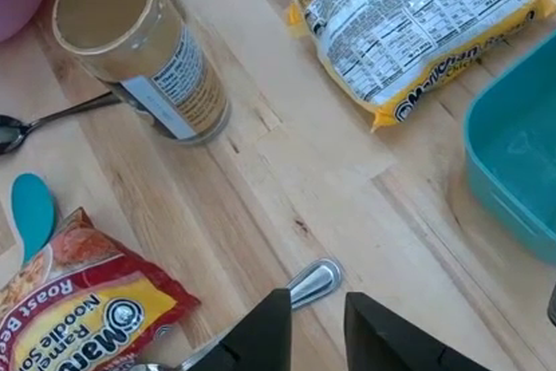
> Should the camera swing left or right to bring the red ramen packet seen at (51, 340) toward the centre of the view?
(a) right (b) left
(b) left
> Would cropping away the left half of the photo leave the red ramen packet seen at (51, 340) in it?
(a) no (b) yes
(a) no
